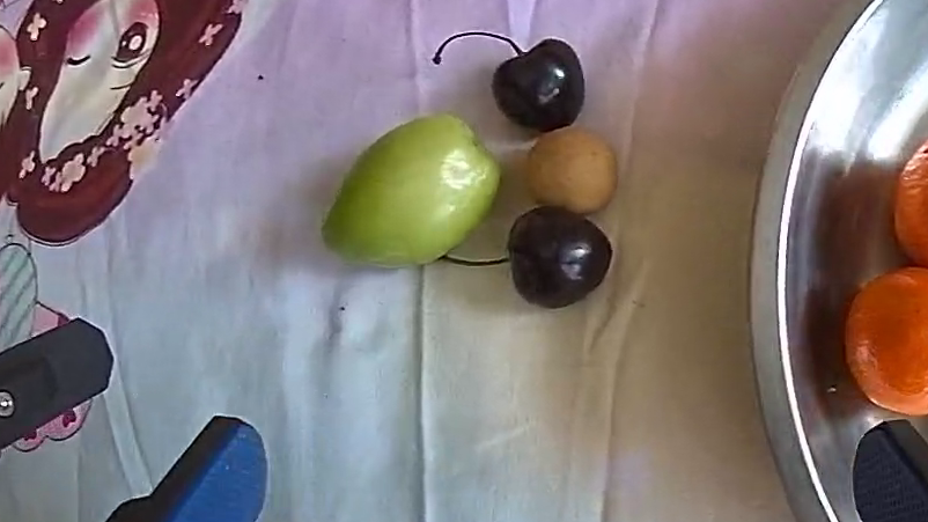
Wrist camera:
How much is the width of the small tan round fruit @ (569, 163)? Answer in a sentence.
The estimated width of the small tan round fruit @ (569, 163) is 0.026 m.
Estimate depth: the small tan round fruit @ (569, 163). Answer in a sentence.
The range from the camera to the small tan round fruit @ (569, 163) is 0.198 m.
